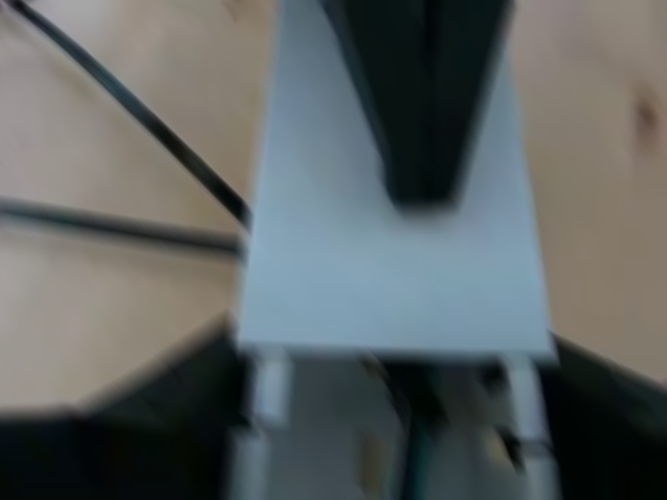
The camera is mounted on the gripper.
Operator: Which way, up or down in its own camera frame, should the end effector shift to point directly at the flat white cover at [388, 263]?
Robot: up
